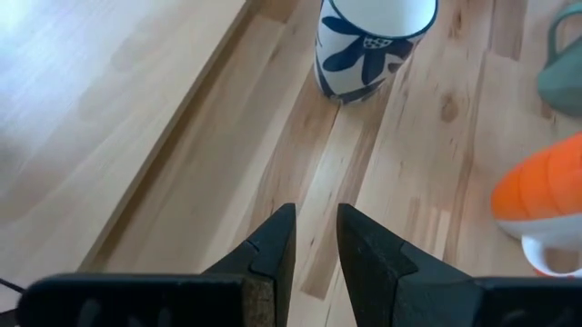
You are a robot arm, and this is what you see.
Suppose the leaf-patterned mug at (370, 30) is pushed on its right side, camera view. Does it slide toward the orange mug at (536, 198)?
no
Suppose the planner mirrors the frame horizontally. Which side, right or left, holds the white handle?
left
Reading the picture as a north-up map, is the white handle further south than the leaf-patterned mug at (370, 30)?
yes
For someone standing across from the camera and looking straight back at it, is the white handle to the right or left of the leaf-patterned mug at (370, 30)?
left
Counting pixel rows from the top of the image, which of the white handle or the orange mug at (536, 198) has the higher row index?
the white handle
